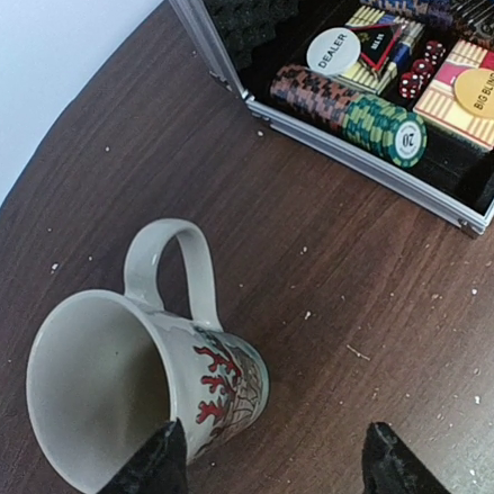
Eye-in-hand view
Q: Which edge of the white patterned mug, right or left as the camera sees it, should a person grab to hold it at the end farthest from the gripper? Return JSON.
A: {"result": "left"}
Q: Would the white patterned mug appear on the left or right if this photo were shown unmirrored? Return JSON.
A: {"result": "left"}
